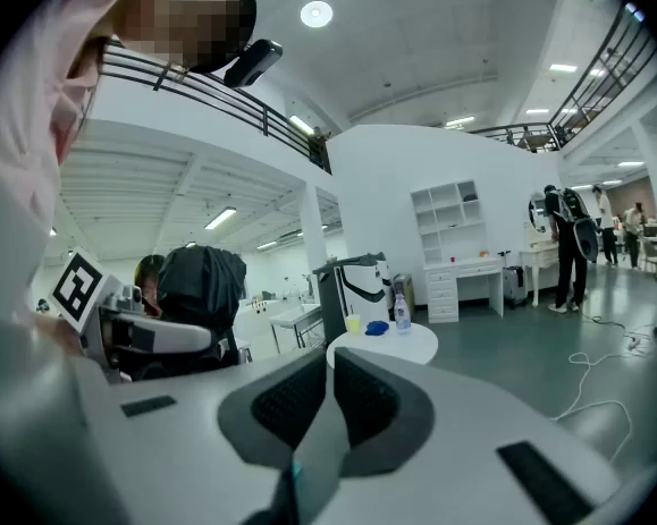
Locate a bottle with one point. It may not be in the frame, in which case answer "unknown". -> (x=402, y=312)
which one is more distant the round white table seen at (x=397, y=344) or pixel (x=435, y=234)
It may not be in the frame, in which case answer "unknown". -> pixel (x=435, y=234)
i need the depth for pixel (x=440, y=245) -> 2.21 m
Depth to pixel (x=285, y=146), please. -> 2.21 m
